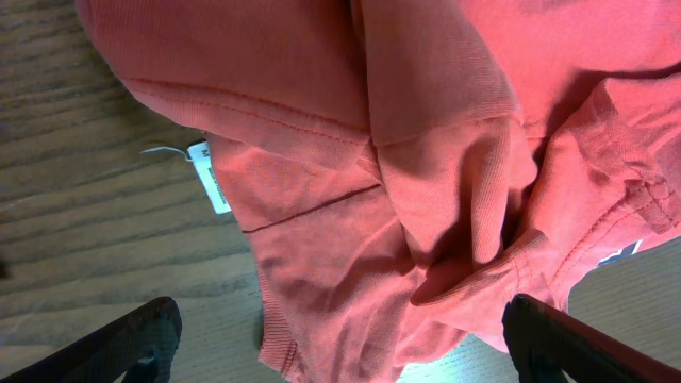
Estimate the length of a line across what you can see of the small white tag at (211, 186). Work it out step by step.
Real span ≈ 3.2 cm
Endpoints: (196, 144), (221, 213)
Span in pixels = √((221 − 196)² + (213 − 144)²) = 73 px
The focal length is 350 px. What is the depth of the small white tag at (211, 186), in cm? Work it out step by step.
Depth = focal length × real span / span in pixels = 350 × 3.2 / 73 = 15.3 cm
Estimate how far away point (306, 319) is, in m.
0.149
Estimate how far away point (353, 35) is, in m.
0.117
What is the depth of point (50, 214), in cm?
14.5
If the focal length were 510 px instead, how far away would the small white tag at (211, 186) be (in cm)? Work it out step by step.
Depth = focal length × real span / span in pixels = 510 × 3.2 / 73 = 22.4 cm
